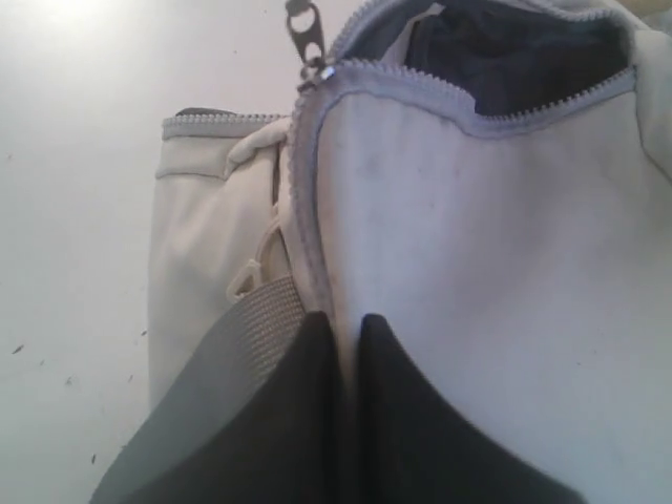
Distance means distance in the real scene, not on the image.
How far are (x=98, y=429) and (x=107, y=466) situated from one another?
18 millimetres

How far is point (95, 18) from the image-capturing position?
41.2 cm

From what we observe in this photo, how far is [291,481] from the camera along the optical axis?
6.0 cm

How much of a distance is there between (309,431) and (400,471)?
1.6 cm

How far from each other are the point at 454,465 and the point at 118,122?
1.153 ft

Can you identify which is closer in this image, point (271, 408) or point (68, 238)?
point (271, 408)

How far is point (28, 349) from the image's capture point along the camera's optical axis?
272mm

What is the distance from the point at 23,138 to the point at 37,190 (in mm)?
46

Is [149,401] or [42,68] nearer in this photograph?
[149,401]

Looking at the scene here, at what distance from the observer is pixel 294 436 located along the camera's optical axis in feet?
0.235

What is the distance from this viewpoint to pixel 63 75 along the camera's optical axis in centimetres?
37.6

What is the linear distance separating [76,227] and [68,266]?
2.6 cm

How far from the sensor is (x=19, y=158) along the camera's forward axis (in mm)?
334

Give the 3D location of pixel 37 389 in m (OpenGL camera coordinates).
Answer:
(-0.149, -0.080, -0.262)

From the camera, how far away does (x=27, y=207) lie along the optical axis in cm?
31.6

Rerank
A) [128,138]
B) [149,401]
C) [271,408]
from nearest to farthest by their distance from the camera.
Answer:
[271,408] → [149,401] → [128,138]

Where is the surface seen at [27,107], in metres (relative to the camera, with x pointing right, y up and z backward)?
(-0.209, 0.083, -0.356)

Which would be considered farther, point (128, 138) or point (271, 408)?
point (128, 138)

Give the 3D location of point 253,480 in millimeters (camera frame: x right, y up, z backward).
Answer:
(-9, -29, -60)

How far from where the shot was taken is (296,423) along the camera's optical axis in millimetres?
75

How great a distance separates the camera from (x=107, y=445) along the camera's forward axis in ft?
0.823

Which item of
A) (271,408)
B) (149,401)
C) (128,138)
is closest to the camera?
(271,408)
